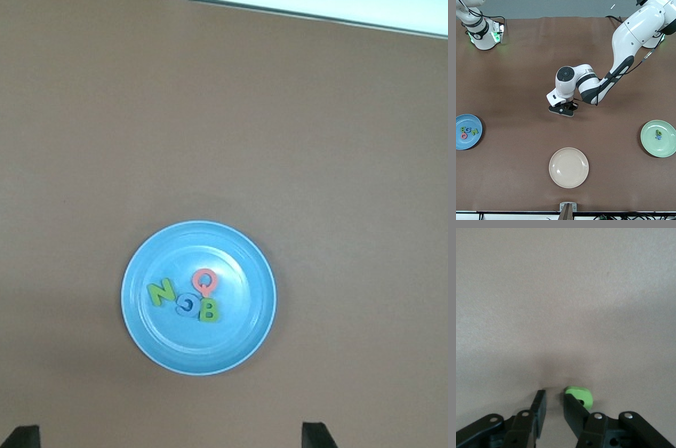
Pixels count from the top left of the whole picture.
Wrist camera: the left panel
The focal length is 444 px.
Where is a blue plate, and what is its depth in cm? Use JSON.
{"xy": [175, 343], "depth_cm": 57.9}
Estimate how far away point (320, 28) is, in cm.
58.0
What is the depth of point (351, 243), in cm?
57.9
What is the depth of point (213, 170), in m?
0.586
